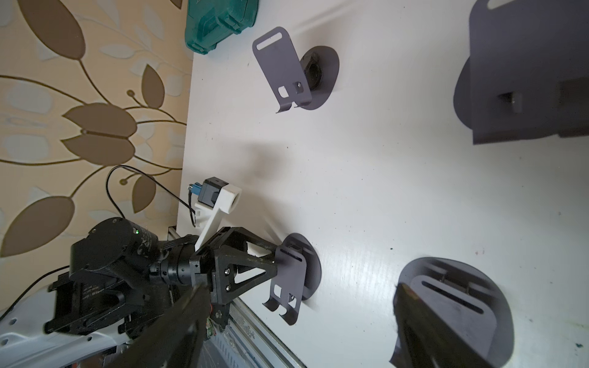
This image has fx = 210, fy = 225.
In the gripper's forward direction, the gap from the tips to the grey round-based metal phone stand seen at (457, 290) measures 0.050 meters.
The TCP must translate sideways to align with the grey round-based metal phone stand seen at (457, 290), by 0.126 meters right.
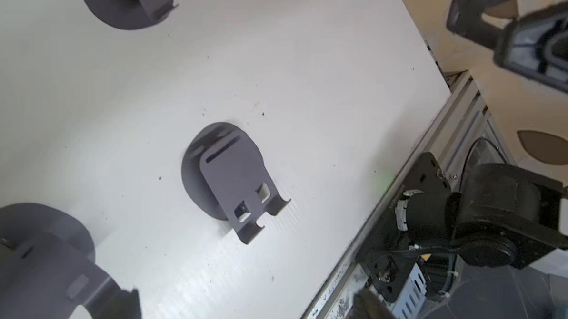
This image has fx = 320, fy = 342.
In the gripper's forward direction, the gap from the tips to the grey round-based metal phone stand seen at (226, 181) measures 0.172 meters.
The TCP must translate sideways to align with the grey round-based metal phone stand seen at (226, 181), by 0.018 meters left.
